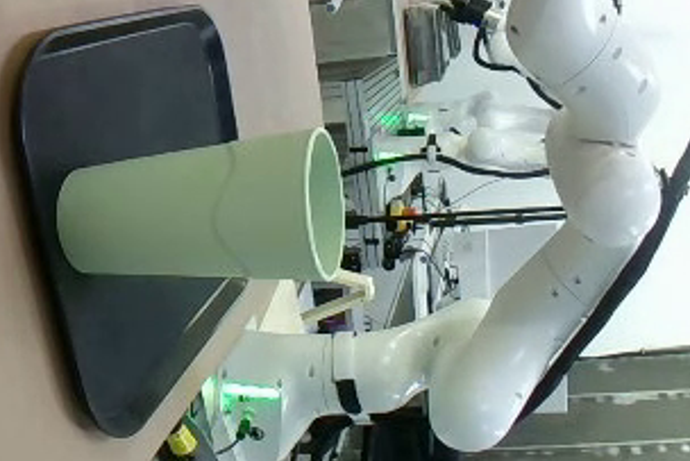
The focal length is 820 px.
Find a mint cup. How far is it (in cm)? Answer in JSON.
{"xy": [253, 210], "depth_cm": 41.7}
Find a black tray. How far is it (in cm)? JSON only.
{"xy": [116, 89], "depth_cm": 55.6}
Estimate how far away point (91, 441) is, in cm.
50.7
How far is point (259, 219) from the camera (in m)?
0.42
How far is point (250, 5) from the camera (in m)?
0.85
